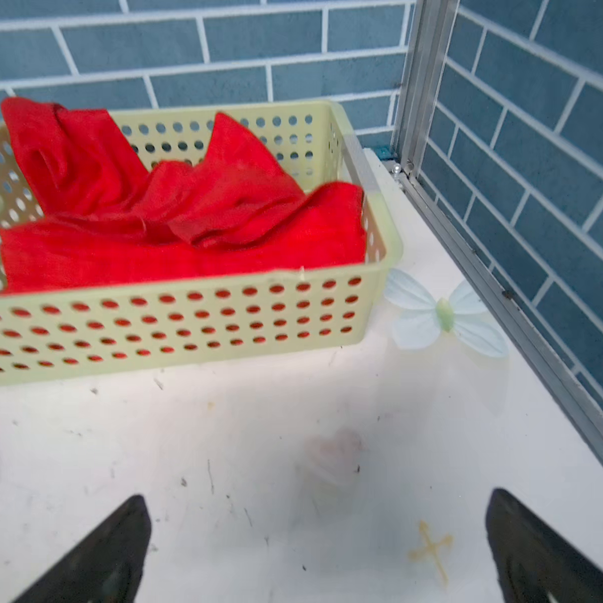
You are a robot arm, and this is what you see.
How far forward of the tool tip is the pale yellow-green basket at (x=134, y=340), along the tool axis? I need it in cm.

11.8 centimeters

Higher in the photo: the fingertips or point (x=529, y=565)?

The fingertips

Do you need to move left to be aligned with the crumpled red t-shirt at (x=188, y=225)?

Yes

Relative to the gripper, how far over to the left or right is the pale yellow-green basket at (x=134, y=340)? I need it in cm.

Left by 11.0 centimeters

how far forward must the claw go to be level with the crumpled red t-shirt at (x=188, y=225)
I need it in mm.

130 millimeters

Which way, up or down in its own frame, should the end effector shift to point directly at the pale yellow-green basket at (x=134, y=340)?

Down

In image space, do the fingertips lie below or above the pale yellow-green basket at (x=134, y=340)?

Below

